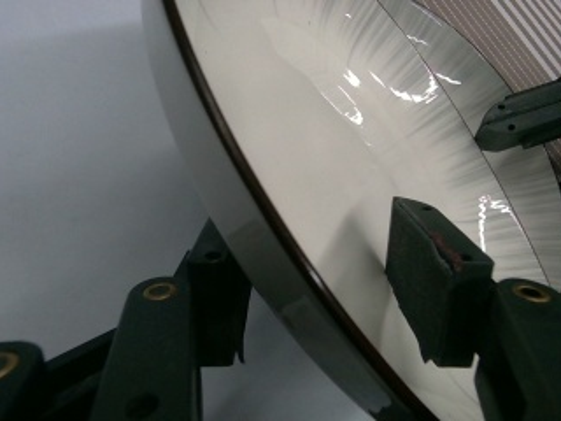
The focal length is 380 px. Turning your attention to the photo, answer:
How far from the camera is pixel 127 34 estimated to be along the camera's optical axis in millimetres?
169

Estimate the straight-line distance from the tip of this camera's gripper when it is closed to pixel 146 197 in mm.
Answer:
70

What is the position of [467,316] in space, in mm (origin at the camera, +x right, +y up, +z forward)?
(35, -20, 71)

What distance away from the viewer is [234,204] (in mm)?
63

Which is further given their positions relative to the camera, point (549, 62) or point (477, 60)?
point (549, 62)

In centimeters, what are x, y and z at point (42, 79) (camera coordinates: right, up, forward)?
(-9.0, 5.0, 14.5)

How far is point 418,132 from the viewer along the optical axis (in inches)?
7.86

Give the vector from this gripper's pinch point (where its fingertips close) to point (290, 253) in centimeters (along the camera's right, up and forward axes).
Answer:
(-0.9, 0.1, -5.4)

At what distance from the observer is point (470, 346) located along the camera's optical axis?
0.241 feet

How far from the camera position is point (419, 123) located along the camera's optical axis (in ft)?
0.660

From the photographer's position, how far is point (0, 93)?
136 mm

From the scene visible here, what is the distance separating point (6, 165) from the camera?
128 millimetres

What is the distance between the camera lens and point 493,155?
20.9 centimetres

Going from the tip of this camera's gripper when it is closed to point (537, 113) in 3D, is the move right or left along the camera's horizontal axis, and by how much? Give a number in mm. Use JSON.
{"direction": "right", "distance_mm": 108}

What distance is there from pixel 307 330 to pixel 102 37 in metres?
0.158

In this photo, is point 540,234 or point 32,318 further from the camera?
point 540,234

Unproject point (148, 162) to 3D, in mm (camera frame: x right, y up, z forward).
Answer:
(-52, 19, 150)

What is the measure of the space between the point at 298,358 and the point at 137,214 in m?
0.081

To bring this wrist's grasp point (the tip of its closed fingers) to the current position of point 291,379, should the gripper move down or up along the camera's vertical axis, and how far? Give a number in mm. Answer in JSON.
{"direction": "down", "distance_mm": 55}

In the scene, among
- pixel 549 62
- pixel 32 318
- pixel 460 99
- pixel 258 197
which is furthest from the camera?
pixel 549 62

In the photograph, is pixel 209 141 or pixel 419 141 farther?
pixel 419 141

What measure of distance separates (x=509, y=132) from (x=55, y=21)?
8.06 inches

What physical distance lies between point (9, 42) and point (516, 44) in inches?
14.71

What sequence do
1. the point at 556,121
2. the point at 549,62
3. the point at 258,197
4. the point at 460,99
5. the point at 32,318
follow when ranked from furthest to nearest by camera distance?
the point at 549,62, the point at 460,99, the point at 556,121, the point at 32,318, the point at 258,197

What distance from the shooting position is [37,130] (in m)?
0.137

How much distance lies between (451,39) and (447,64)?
0.046 ft

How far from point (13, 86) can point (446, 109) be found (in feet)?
0.663
